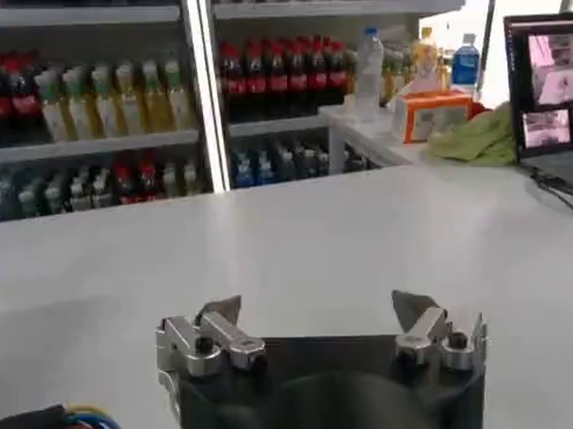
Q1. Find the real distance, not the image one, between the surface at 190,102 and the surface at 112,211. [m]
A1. 0.793 m

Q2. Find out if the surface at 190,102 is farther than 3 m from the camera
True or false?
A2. false

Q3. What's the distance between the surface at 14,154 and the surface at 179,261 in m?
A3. 1.036 m

